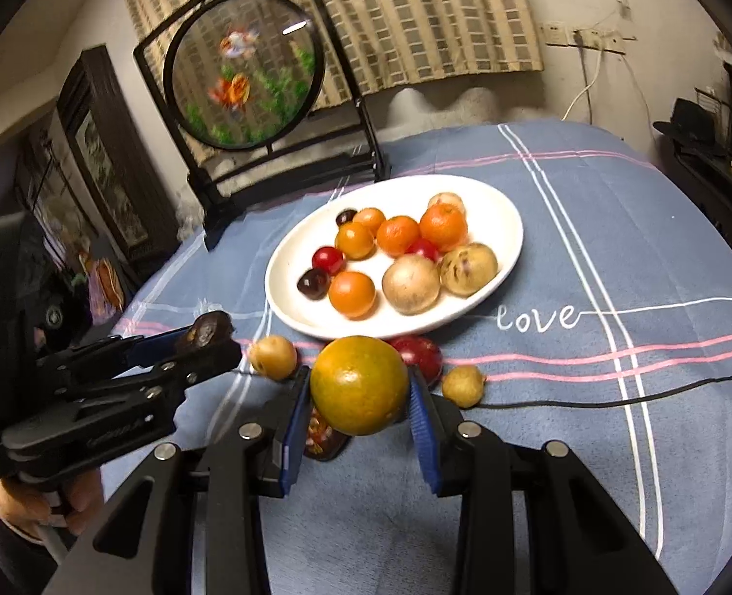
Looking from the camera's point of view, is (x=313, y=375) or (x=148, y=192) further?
(x=148, y=192)

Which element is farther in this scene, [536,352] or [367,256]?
[367,256]

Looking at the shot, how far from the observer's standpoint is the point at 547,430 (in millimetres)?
136

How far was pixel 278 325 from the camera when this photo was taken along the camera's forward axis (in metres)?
0.281

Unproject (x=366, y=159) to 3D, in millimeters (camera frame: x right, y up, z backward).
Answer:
(2, 219, -440)

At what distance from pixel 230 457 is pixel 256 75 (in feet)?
1.645

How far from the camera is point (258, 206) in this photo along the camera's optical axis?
56.5 centimetres

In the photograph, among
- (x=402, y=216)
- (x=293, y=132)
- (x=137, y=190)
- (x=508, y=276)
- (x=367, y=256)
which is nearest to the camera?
(x=508, y=276)

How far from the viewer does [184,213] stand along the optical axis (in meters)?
1.367

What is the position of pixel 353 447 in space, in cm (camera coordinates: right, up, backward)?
(-0.8, -9.7, -17.6)

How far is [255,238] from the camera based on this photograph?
1.400 ft

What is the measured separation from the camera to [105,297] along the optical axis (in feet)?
4.649

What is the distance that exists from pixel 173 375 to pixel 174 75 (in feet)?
1.779

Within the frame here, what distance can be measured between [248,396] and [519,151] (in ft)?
1.513

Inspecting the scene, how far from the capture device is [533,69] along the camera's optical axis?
575mm

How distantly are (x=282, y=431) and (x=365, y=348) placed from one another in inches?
1.63

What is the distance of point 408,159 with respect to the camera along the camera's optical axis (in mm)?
471

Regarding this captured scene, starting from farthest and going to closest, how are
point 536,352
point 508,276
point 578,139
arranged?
1. point 578,139
2. point 508,276
3. point 536,352

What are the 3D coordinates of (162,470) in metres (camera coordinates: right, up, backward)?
(-0.051, -0.044, -0.053)

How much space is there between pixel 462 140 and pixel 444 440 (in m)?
0.519

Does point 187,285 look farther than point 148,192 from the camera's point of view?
No

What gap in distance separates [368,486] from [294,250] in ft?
0.864

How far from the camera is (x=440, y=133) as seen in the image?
519 mm
